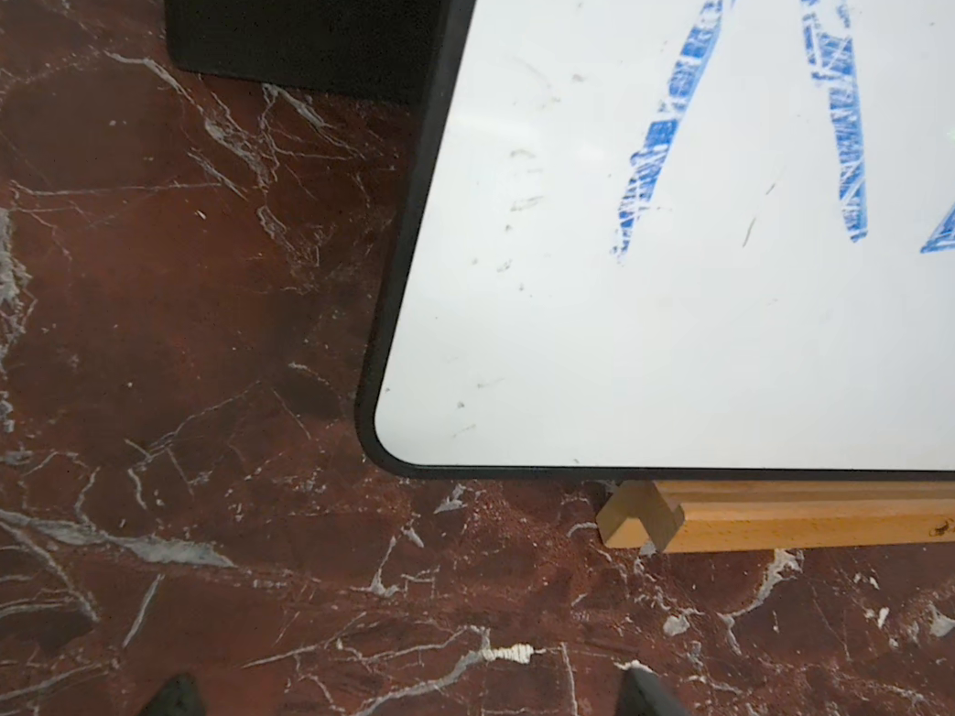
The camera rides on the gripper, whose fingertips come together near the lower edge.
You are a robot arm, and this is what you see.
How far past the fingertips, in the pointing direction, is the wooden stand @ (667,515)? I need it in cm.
~10.5 cm.
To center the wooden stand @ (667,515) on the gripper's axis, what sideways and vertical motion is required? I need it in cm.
9.1 cm right; 5.8 cm down.
